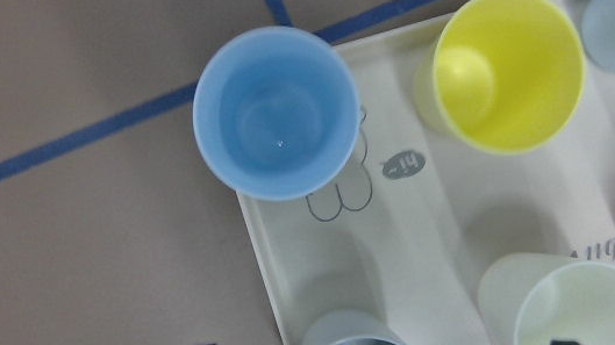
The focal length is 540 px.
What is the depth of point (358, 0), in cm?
33.5
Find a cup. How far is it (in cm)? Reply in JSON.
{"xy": [278, 117], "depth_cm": 31.9}
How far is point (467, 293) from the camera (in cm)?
34.8
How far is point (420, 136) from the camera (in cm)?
34.1
